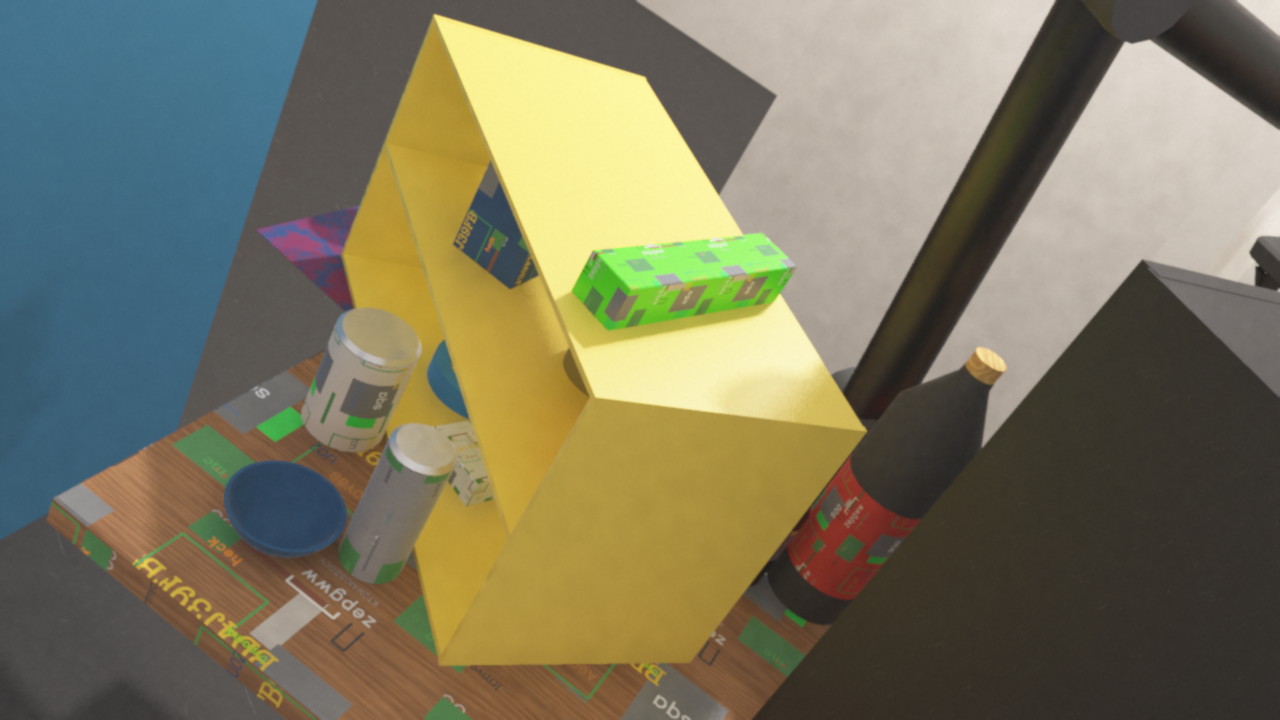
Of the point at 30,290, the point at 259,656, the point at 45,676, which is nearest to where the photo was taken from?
the point at 259,656

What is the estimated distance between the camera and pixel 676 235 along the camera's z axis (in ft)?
3.19

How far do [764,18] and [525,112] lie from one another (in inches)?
135.16

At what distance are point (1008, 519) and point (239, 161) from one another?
42.00 inches

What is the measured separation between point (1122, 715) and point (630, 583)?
0.36m

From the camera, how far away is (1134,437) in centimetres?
71.8

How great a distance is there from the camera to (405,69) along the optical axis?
10.213ft

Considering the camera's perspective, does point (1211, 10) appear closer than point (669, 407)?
No

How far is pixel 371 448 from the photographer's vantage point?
1.03m

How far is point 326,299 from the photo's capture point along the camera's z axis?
2224mm

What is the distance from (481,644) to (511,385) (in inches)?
8.08

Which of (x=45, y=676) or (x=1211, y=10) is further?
(x=45, y=676)

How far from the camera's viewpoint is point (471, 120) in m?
1.17

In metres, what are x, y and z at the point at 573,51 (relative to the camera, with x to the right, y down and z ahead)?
(-0.212, -0.983, 3.751)

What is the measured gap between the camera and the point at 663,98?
379.4 centimetres

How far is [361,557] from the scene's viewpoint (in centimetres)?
90.6

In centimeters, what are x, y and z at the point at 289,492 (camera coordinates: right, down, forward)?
(-28.1, 10.6, 94.5)
